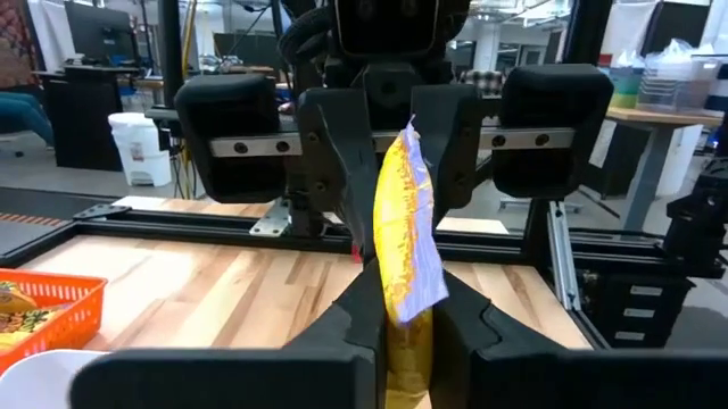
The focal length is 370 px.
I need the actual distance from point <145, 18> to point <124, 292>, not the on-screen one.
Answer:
roughly 479 cm
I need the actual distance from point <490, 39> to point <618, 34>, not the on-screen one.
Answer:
roughly 124 cm
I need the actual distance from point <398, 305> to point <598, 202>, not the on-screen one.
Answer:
roughly 375 cm
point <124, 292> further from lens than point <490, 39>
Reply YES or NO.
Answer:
NO
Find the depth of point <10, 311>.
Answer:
roughly 34 cm
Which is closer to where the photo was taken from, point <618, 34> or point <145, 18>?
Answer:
point <618, 34>
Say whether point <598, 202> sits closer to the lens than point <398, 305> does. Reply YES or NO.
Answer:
NO
